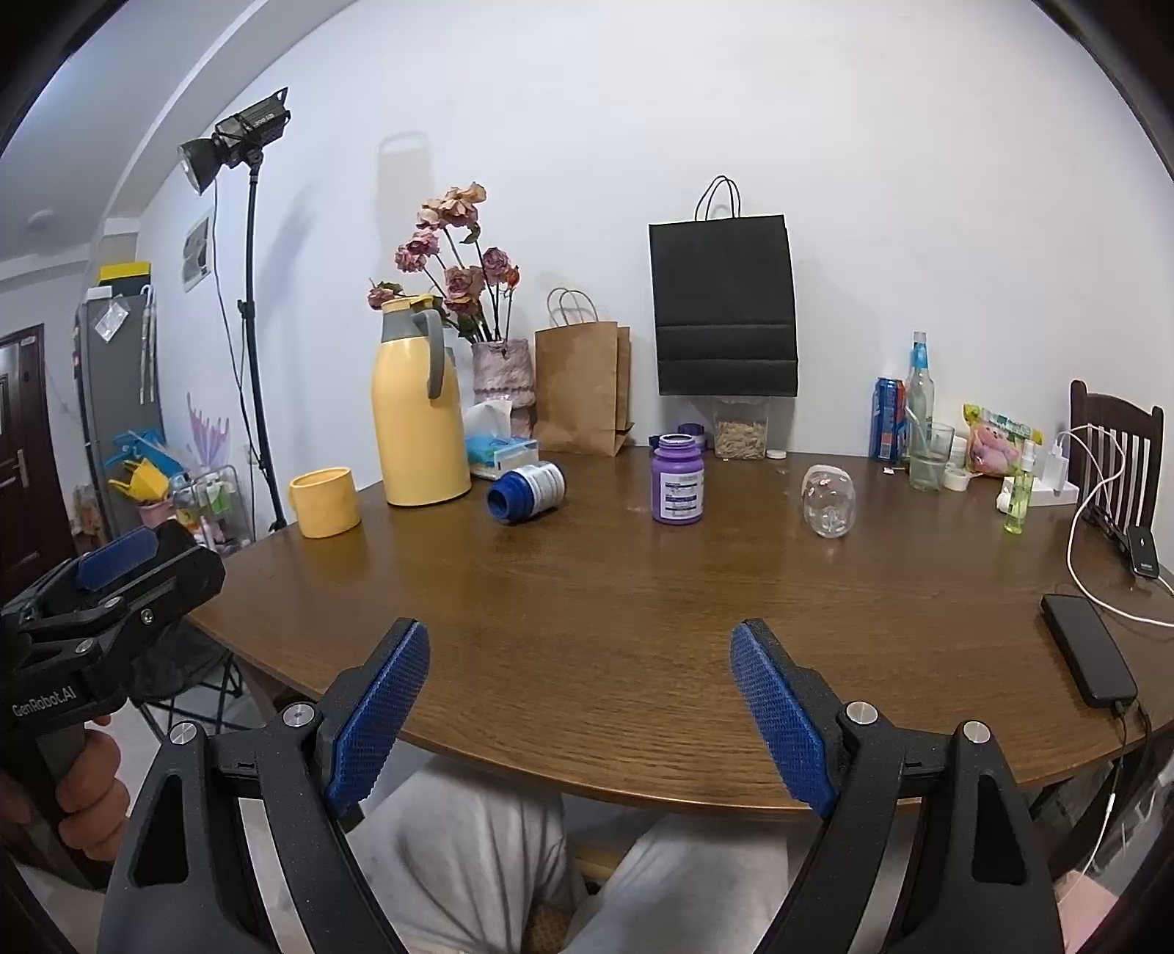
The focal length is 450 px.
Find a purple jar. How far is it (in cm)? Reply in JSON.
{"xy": [679, 468], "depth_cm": 50.5}
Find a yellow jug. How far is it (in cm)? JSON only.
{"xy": [413, 382], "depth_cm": 58.5}
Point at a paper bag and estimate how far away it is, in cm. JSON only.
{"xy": [580, 359], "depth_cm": 87.2}
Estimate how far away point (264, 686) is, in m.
0.426
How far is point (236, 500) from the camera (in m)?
1.557
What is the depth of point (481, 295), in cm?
87.4
